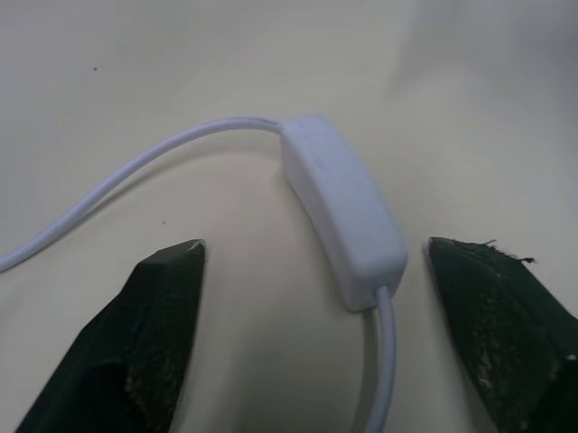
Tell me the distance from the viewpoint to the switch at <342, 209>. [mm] It's roughly 90 mm from the lens.
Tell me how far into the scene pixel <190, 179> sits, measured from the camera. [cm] It's 13.1 cm away.
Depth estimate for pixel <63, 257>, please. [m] 0.116 m, roughly.
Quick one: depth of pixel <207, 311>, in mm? Approximately 101 mm.
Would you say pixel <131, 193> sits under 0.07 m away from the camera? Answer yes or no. No.
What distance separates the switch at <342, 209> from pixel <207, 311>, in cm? They're about 4.8 cm apart.
